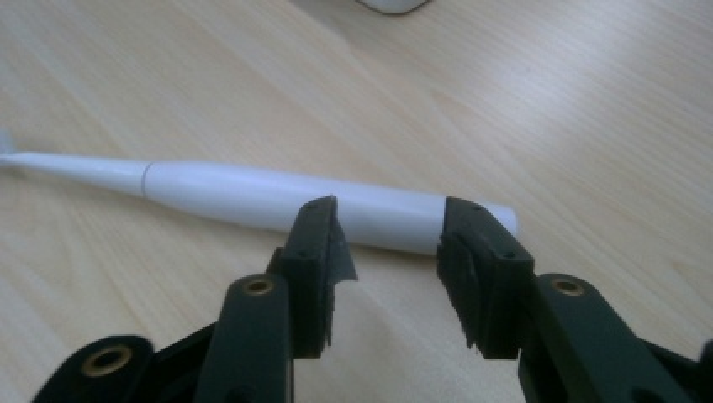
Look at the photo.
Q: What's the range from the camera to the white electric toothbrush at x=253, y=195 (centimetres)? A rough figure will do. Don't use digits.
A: Fourteen centimetres.
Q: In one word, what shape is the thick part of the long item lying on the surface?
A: Cylindrical
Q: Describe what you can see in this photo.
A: A long white object that looks like an electric toothbrush lies on a light wood-grain surface. Two black gripper fingers reach in from the bottom of the view, partly in front of it. A small part of a pale object with a rounded edge shows at the top.
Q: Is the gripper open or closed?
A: The gripper is open.
